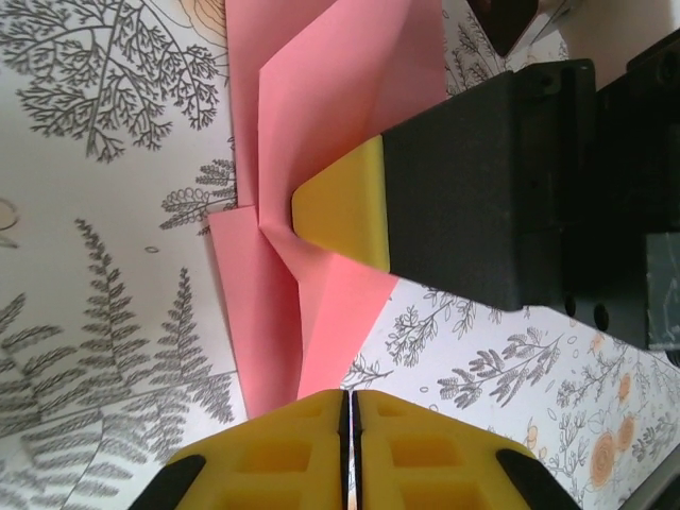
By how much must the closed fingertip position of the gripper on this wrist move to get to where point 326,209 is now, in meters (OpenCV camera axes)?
(-0.007, -0.047, 0.024)

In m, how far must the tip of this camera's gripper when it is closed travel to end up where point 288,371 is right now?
0.05

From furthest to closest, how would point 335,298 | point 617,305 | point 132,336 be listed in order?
point 335,298 > point 132,336 > point 617,305

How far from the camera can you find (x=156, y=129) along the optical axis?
111mm

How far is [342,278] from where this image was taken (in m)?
0.15

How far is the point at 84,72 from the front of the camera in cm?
10.1

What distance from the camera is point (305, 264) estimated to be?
138mm

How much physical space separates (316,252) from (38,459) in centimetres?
9.1

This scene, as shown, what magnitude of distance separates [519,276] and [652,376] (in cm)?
35.0

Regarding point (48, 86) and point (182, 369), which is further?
point (182, 369)

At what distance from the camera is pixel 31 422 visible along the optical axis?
0.323ft

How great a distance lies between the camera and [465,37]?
183mm

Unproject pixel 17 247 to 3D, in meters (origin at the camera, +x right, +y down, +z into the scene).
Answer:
(-0.076, -0.002, 0.095)

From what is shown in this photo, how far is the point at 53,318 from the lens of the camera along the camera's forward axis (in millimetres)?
100

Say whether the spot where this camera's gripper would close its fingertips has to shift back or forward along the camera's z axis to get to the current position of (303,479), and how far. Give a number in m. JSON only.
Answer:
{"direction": "back", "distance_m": 0.036}

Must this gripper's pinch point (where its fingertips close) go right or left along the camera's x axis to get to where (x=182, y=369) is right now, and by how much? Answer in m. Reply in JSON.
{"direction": "left", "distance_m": 0.048}

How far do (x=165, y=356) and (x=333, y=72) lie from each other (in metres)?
0.10

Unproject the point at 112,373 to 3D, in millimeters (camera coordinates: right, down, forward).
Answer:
(-61, 31, 108)

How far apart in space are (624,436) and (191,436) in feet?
1.11

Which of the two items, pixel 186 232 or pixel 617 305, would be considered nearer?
pixel 617 305

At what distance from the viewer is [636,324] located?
0.275ft

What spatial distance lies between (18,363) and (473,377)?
176mm

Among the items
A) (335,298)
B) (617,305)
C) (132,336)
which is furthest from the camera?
(335,298)

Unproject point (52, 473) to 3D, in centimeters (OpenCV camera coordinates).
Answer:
(-7.2, 5.4, 10.1)

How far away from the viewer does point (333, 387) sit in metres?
0.15

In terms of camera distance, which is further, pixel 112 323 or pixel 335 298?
pixel 335 298

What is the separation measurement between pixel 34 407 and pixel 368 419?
0.08m
